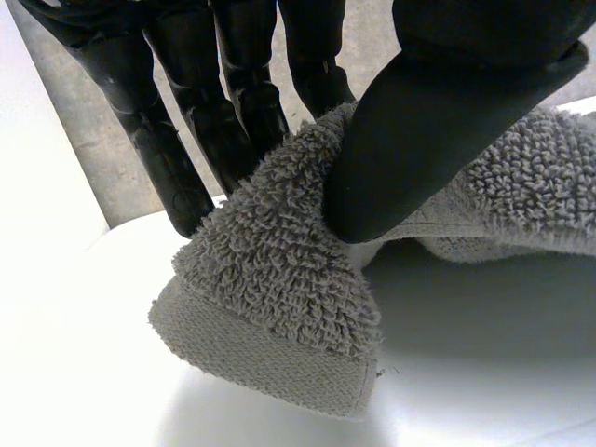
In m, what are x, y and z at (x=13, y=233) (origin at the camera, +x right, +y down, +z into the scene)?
(-0.310, 0.007, 0.393)

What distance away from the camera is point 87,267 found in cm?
41.8

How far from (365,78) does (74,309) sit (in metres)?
0.556

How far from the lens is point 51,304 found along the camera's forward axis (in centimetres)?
35.9

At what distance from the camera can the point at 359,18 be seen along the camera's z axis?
1.969 feet

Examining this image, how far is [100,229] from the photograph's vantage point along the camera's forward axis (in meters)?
0.580

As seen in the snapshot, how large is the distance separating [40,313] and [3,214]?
0.125 m

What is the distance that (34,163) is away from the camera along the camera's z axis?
482mm

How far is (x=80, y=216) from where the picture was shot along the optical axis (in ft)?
1.767

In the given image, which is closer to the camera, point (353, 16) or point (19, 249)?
point (19, 249)

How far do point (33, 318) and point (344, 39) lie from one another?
1.904 ft

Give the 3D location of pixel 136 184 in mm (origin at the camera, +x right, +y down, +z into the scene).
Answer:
(-282, -72, 631)

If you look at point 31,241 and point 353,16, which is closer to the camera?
point 31,241

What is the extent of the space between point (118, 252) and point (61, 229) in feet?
0.378

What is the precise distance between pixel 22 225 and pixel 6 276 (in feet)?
0.241

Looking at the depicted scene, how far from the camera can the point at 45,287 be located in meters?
0.404

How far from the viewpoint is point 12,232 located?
0.392 meters

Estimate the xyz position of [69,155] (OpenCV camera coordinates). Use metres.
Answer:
(-0.368, -0.115, 0.581)

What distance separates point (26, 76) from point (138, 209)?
24.9cm

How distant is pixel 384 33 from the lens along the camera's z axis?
61.6 centimetres
